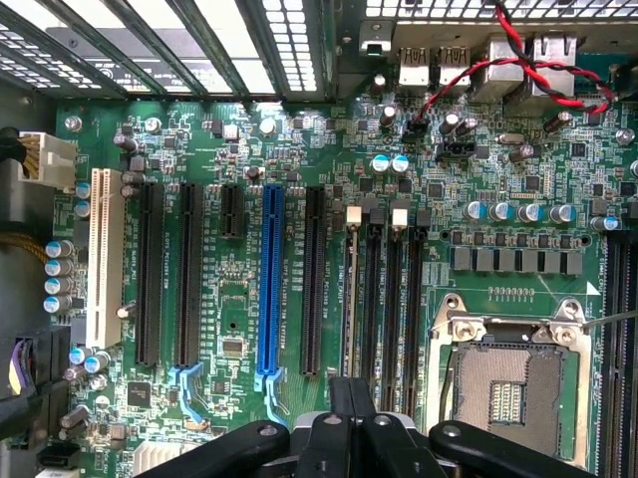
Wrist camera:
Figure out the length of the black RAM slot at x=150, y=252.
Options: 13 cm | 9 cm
9 cm
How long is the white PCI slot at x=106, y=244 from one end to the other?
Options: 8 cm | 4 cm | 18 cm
8 cm
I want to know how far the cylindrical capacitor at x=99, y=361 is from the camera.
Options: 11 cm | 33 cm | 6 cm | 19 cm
19 cm
